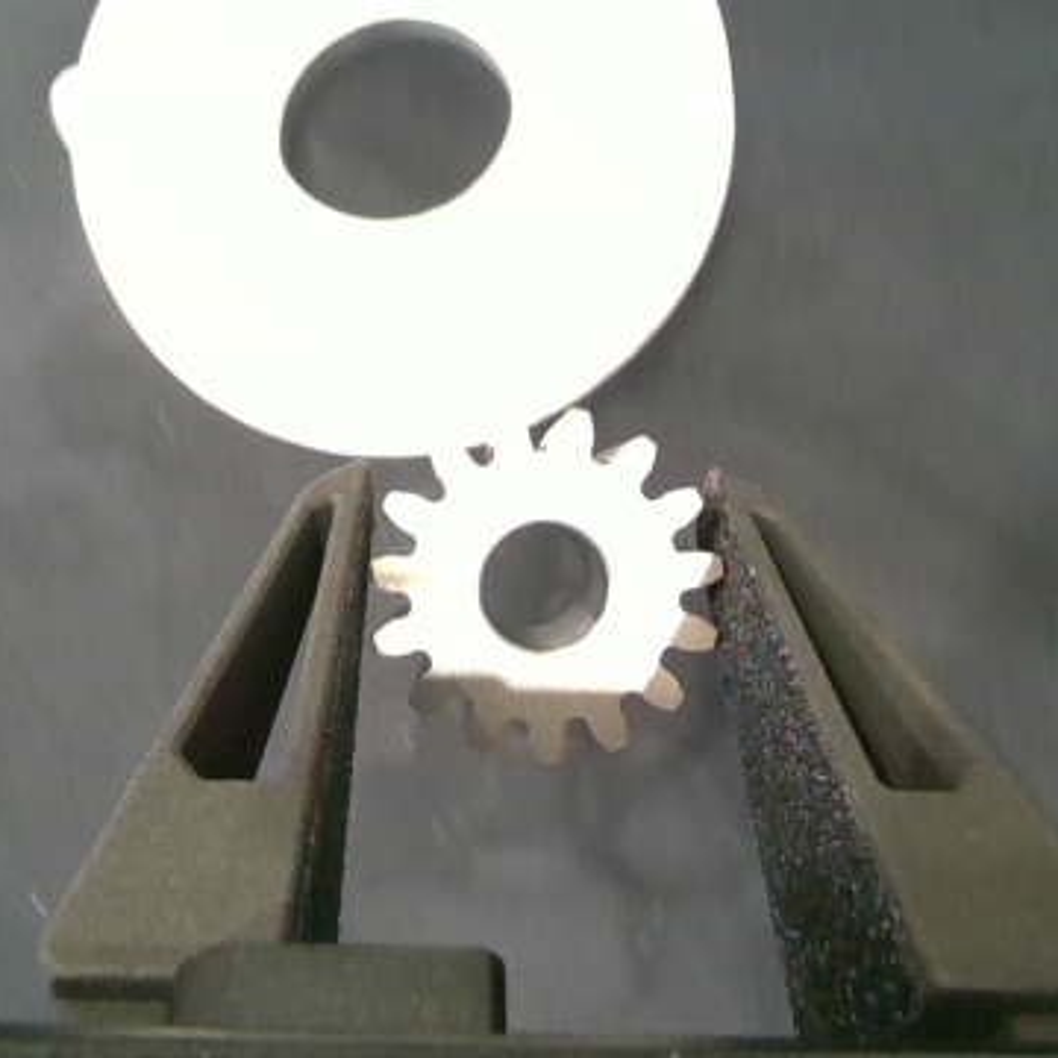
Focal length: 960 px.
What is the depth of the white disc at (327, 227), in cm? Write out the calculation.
Actual size ≈ 13.0 cm
Edge pixels: (86, 227), (712, 227)
Size in pixels = 712 − 86 = 626 px
Depth = focal length × actual size / size in pixels = 960 × 13.0 / 626 = 19.9 cm
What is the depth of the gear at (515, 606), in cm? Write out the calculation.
Actual size ≈ 3.5 cm
Edge pixels: (385, 653), (676, 550)
Size in pixels = √((676 − 385)² + (653 − 550)²) = 309 px
Depth = focal length × actual size / size in pixels = 960 × 3.5 / 309 = 10.9 cm
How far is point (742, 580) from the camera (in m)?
0.10
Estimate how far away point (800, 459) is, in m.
0.19
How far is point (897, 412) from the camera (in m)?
0.19
